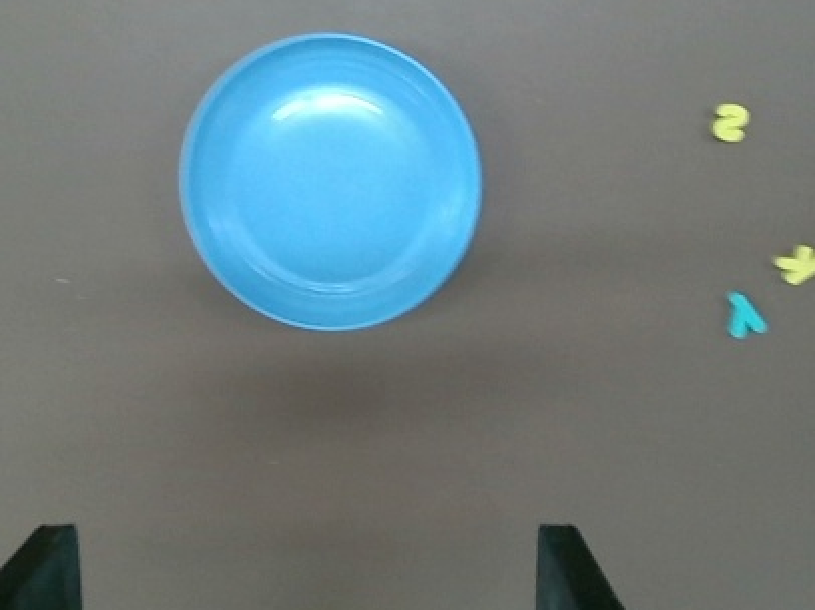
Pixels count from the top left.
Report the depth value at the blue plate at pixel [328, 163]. Approx. 53.4 cm
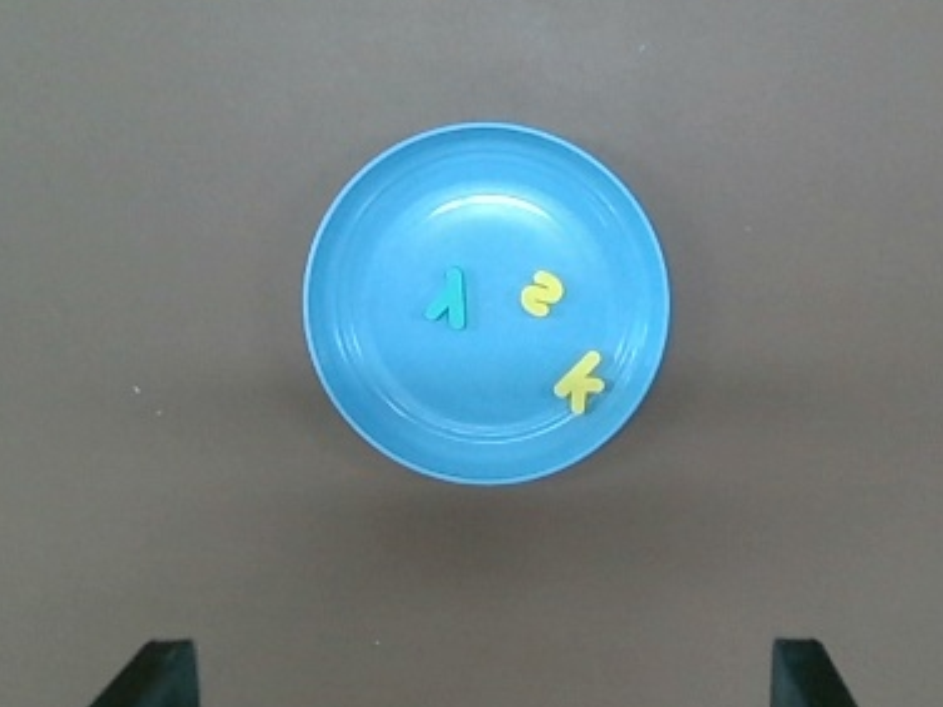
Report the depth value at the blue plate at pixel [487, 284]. Approx. 54.5 cm
